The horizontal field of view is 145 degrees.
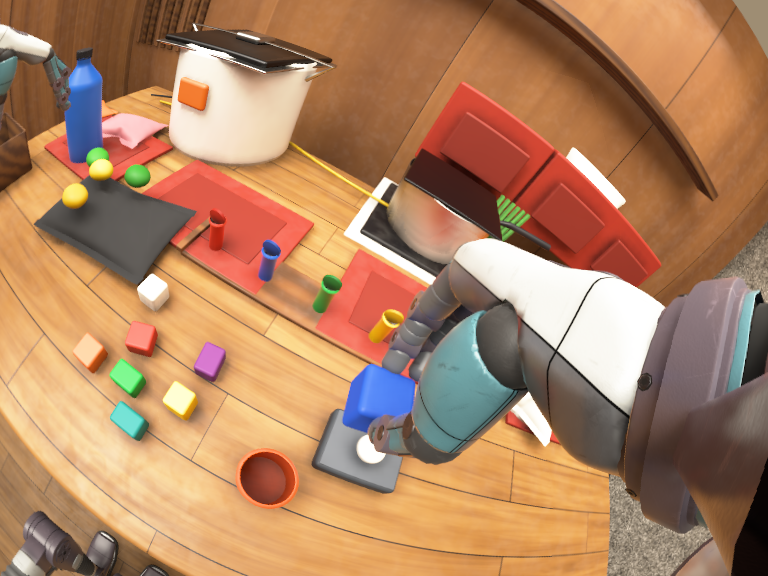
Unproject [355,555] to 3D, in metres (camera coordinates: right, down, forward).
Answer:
(-0.041, 0.389, 0.319)

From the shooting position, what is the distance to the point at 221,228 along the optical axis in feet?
1.587

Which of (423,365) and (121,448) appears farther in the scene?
(121,448)

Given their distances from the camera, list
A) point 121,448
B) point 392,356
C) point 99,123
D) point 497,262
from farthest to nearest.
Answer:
point 99,123 → point 121,448 → point 392,356 → point 497,262

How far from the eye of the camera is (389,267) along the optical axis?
2.347 feet

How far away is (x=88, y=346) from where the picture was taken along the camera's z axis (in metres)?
0.286

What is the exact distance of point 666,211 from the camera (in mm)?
959

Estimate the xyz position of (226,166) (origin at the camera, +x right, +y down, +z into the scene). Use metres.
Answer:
(-0.422, -0.326, 0.694)

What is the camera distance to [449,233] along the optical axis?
0.720 m

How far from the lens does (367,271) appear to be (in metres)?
0.673

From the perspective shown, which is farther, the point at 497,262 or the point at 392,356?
the point at 392,356

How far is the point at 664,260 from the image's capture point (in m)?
1.106

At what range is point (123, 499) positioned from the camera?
22.1cm

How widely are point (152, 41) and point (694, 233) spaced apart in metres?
3.115

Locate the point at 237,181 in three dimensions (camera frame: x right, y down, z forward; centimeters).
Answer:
(-36.2, -26.3, 65.9)

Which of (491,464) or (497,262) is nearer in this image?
(497,262)

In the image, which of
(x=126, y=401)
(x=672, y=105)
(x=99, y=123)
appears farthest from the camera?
(x=672, y=105)

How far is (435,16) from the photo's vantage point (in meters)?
0.789

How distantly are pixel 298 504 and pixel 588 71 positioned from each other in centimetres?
148.9

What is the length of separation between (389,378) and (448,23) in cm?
121.2

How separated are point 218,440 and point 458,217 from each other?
2.128 ft

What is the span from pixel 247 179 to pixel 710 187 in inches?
67.25

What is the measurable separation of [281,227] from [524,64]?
40.86 inches
